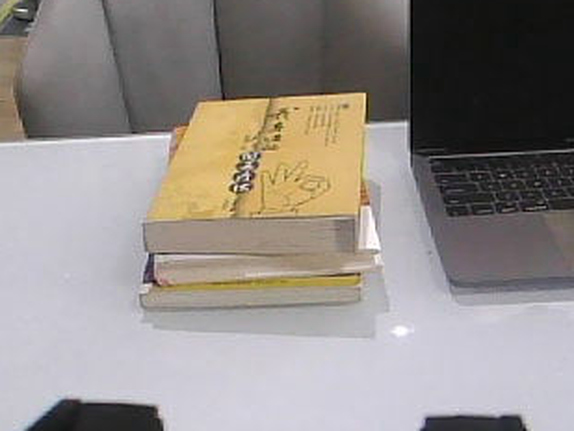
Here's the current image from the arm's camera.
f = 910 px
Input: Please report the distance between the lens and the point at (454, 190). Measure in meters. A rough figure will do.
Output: roughly 0.74 m
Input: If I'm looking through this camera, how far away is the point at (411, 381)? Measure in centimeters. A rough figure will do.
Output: roughly 55 cm
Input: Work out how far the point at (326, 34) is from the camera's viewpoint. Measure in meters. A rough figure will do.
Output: roughly 1.11 m
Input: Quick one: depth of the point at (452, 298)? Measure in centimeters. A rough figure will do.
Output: roughly 62 cm
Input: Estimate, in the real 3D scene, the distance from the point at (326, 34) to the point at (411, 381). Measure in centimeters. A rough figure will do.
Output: roughly 65 cm
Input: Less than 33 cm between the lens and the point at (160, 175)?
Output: no
